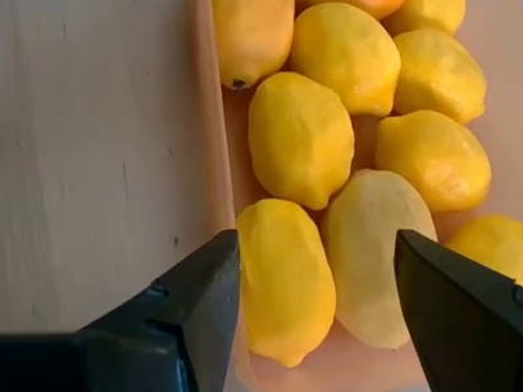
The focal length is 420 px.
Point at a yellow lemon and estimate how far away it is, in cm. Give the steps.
Pixel: (345, 55)
Edges: (299, 16), (393, 90)
Apparent size = sqrt((393 - 299)^2 + (90 - 16)^2) = 120 px
True size ≈ 6.4 cm
Depth = focal length * true size / apparent size = 420 * 6.4 / 120 = 22.4 cm
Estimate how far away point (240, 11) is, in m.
0.20
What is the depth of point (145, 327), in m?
0.06
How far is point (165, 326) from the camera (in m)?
0.06
